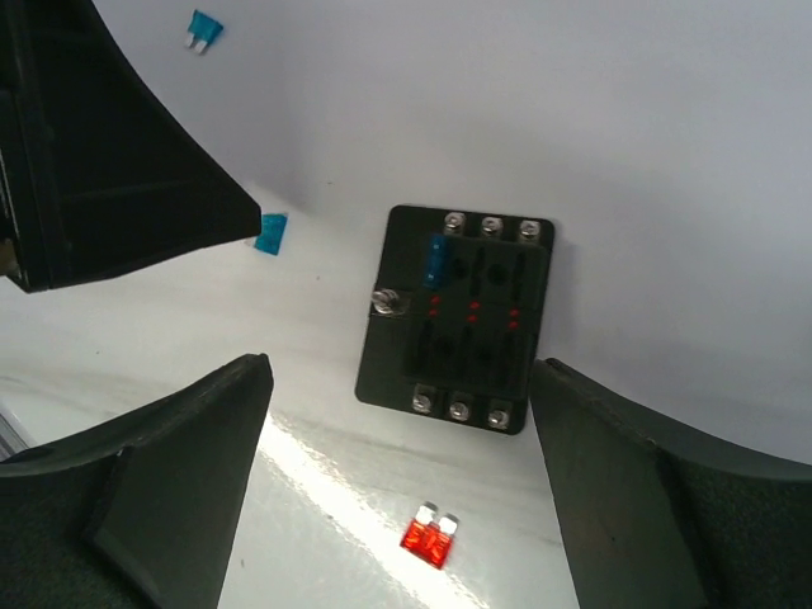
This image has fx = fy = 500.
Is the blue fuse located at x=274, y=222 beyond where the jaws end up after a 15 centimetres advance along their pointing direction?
No.
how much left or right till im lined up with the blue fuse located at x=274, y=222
Left 5.8 centimetres.
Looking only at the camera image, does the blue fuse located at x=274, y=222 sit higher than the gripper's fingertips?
Yes.
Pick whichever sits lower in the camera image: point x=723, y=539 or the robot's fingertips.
Point x=723, y=539.
